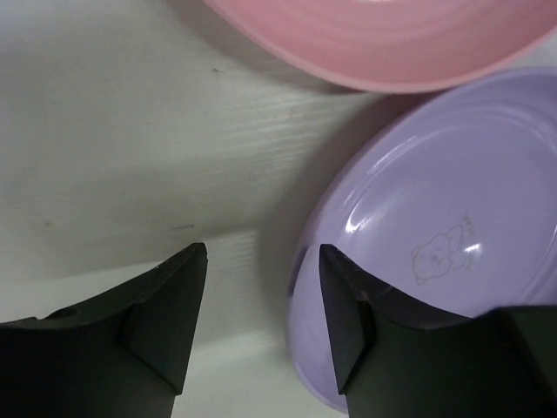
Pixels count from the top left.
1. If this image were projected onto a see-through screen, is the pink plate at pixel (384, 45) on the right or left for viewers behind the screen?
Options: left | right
left
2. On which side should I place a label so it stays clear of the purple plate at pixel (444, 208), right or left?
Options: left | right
left
